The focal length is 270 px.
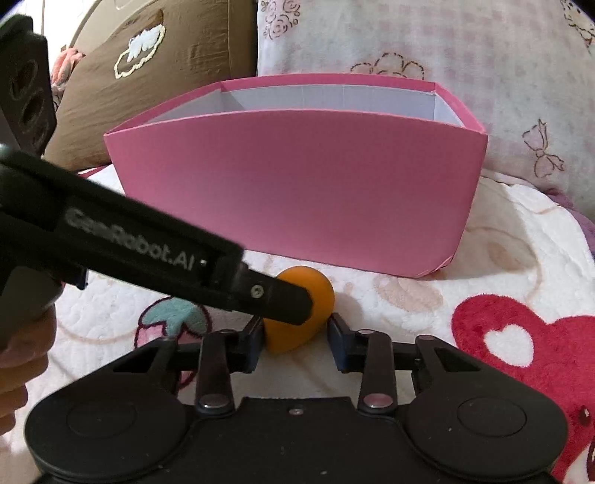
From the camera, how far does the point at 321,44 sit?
0.880ft

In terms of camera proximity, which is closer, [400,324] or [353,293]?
[400,324]

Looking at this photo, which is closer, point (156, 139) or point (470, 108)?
point (156, 139)

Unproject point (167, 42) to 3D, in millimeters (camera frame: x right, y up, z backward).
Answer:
(-202, 340, -302)

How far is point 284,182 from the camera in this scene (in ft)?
0.539

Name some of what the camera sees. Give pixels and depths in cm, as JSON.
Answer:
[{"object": "brown pillow", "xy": [149, 75], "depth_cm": 33.2}, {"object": "sponge", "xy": [295, 336], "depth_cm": 14.2}, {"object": "pink patterned pillow", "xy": [409, 48], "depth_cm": 23.8}, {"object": "pink box", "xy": [298, 194], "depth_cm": 16.7}]

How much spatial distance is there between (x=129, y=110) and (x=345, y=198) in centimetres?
44.7

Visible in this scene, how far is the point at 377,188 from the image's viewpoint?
0.146 meters

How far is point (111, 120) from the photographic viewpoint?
0.390 metres

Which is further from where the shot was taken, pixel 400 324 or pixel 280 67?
pixel 280 67

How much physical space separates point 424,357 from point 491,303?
122 mm

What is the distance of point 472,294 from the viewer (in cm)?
16.1

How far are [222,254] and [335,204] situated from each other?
10.6 cm

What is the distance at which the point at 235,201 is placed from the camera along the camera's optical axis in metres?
0.187

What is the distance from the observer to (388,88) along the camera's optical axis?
261mm

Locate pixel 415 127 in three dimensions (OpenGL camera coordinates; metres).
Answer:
(0.058, 0.063, -0.115)

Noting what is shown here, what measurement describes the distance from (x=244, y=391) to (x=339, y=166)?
0.434 ft

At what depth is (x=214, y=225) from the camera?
0.213 meters
